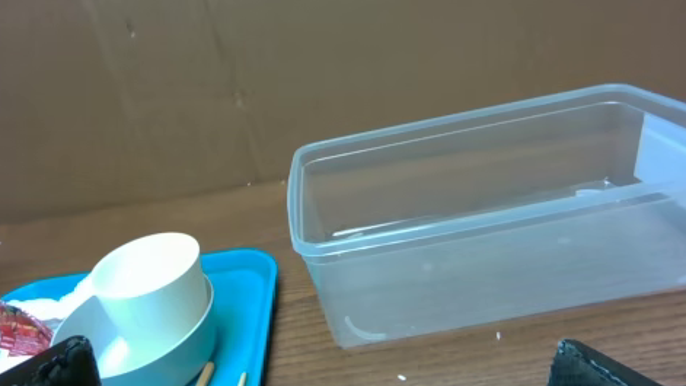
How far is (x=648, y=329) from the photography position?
316 mm

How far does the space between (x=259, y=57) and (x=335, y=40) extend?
0.10 metres

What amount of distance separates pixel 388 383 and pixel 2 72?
0.61 m

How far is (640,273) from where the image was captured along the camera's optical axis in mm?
331

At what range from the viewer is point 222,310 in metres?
0.41

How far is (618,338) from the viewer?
31.4 cm

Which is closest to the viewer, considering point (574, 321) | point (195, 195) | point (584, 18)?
point (574, 321)

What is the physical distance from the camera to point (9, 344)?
37.5 centimetres

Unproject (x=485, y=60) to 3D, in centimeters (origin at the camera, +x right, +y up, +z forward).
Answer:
(17.0, 15.9, 57.3)

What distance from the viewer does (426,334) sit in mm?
346

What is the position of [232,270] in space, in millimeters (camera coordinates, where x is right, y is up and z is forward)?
(-109, -76, 459)

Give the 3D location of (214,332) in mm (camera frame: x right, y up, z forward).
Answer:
(-99, -108, 361)

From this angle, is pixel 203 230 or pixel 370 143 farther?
pixel 203 230

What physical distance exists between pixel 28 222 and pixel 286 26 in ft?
1.60

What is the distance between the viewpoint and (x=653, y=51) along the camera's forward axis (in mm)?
569

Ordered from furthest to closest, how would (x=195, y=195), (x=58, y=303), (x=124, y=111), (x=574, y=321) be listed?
(x=195, y=195)
(x=124, y=111)
(x=58, y=303)
(x=574, y=321)

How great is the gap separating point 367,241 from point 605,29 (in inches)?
17.71

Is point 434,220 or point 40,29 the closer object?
point 434,220

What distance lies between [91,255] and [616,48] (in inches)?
26.44

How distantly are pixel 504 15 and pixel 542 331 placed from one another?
1.229 ft

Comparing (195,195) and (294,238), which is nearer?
(294,238)

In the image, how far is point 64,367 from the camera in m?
0.08

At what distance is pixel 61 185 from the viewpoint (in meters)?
0.66
